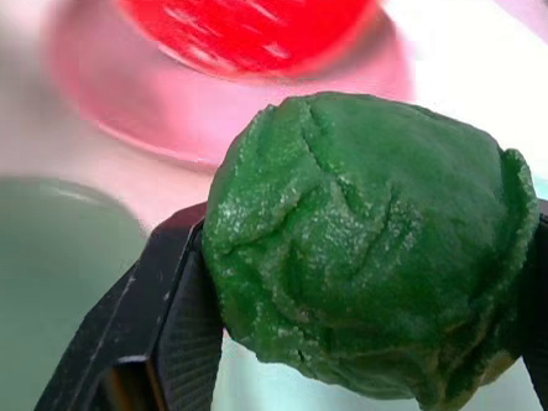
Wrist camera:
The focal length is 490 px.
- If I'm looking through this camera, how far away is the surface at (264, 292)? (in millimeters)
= 73
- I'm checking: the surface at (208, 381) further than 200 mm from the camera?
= no
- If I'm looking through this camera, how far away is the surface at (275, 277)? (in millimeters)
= 69
